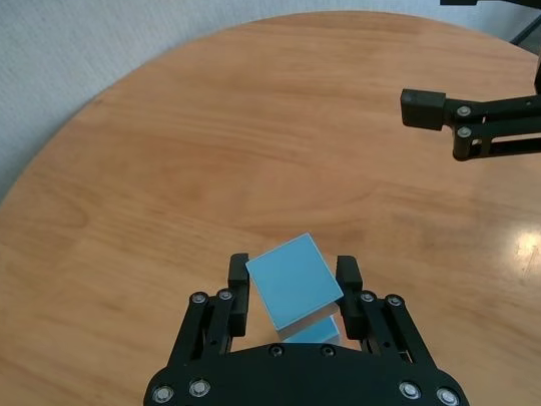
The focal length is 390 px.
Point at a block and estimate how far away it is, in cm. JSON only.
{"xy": [295, 281], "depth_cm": 15.1}
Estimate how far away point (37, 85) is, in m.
0.417
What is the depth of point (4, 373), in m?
0.292
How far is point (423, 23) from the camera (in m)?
0.438
